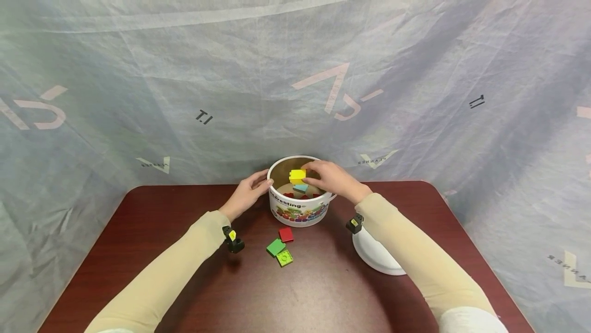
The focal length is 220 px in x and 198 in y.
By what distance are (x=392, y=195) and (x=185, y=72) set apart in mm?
637

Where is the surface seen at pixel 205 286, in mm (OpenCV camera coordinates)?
(-202, 300, 493)

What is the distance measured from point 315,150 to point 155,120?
389mm

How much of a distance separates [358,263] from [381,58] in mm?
509

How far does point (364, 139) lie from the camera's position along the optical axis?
614 mm

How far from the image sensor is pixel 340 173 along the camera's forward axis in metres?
0.47

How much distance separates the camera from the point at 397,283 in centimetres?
51.4

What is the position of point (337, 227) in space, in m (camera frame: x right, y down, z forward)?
(0.120, 0.191, 0.615)

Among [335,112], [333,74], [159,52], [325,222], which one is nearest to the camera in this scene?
[159,52]

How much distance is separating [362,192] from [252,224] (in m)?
0.33

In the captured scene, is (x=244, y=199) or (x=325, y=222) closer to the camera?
(x=244, y=199)

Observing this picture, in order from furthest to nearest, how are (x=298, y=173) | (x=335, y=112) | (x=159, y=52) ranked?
(x=298, y=173)
(x=335, y=112)
(x=159, y=52)

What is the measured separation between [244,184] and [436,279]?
405mm

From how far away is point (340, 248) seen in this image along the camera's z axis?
0.57 metres

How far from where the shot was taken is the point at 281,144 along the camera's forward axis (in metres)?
0.57

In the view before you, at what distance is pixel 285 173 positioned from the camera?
67.0cm

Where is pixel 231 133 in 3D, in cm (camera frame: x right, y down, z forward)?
(-14.7, -8.5, 50.9)

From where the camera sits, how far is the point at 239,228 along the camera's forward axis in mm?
601

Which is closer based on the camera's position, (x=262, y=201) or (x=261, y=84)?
(x=261, y=84)

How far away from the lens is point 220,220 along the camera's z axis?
0.44m

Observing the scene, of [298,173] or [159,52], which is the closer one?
[159,52]

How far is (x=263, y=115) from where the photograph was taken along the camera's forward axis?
1.580ft

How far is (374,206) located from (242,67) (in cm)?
37.1
